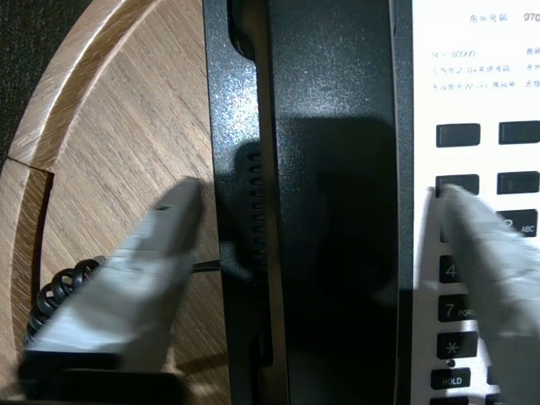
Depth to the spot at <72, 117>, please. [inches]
around 7.2 inches
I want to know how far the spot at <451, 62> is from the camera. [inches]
around 5.0 inches
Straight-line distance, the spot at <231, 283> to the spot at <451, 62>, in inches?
around 4.1 inches
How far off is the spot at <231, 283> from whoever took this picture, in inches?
around 5.6 inches
